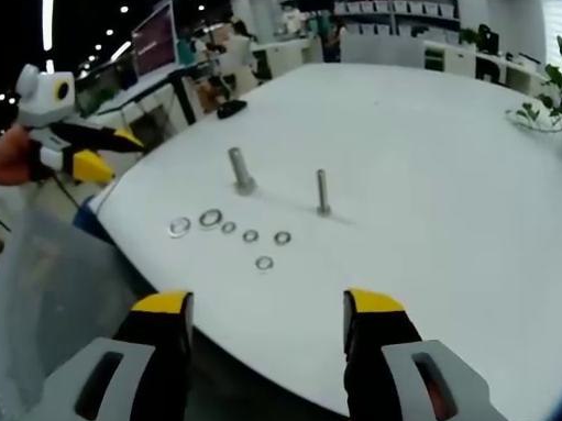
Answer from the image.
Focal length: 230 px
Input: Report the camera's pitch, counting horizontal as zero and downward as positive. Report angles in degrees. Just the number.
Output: 43
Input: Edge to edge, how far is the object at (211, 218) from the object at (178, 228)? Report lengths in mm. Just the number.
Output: 13
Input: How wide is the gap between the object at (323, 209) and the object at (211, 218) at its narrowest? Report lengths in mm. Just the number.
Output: 130
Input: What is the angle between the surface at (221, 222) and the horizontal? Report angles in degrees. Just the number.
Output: 0
